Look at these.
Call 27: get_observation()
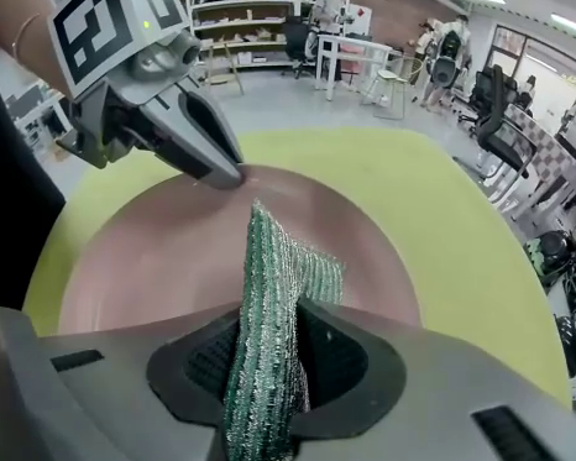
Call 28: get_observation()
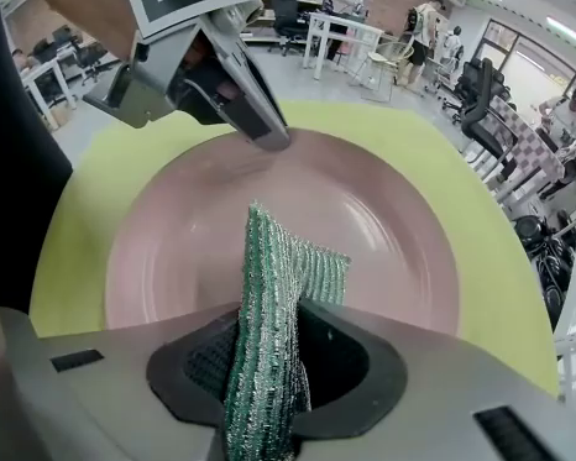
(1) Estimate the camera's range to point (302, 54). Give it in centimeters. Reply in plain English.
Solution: Approximately 250.6 centimetres.
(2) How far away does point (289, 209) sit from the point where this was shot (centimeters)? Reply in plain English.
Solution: 15.1 centimetres or so.
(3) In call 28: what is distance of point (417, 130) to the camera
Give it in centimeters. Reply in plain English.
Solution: Looks like 28.6 centimetres.
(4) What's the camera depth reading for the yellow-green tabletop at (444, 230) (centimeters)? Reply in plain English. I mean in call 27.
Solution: I'd say 17.9 centimetres.
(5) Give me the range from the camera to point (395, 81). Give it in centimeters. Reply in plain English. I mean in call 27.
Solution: 154.4 centimetres from the camera.
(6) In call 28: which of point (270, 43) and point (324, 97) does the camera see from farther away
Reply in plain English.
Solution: Point (270, 43) is farther.
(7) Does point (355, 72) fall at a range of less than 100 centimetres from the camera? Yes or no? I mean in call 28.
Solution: no
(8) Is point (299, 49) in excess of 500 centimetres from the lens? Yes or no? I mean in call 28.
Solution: no
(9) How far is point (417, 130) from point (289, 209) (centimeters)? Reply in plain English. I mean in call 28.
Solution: Estimated: 32.8 centimetres.
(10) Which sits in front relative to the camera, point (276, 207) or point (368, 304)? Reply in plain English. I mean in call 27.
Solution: Point (368, 304) is closer to the camera.
